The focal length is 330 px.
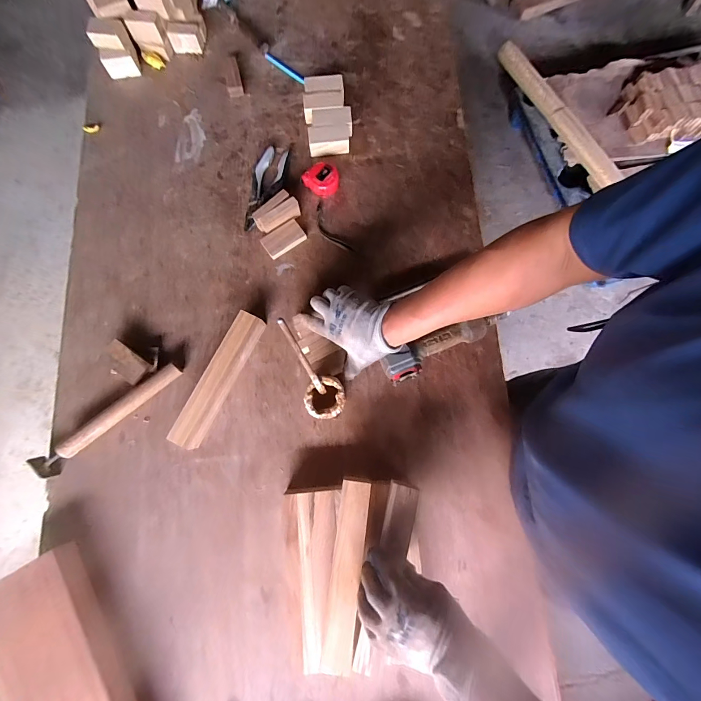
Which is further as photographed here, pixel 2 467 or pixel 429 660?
pixel 2 467

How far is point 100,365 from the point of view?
0.603 meters

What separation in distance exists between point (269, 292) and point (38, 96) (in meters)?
1.776

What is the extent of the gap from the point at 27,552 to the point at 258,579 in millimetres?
1256

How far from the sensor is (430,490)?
0.580 meters

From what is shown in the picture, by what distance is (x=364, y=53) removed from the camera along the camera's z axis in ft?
2.490

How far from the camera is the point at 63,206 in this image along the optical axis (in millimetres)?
1435

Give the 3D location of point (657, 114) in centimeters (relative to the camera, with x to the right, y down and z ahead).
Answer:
(122.9, -94.4, 133.5)

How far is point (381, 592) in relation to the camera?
43.7 centimetres

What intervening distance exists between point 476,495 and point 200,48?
43.07 inches

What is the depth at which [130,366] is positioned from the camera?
23.01 inches

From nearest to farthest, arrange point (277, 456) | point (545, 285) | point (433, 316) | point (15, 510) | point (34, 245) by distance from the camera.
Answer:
point (545, 285) < point (433, 316) < point (277, 456) < point (15, 510) < point (34, 245)

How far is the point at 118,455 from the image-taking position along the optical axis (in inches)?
22.67

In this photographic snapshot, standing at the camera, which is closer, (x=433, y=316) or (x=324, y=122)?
(x=433, y=316)

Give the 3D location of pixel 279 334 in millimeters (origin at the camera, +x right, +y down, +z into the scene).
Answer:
(-137, -31, 638)

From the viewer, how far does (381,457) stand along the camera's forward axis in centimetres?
59.0

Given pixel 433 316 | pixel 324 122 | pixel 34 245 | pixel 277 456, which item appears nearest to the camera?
pixel 433 316

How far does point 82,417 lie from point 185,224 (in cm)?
40.2

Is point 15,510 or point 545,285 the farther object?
point 15,510

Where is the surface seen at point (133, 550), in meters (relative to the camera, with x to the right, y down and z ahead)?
(-0.358, 0.330, 0.548)

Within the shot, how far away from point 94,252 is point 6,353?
111.5 cm

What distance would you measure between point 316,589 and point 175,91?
1.010 metres

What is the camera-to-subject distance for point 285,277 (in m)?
0.663
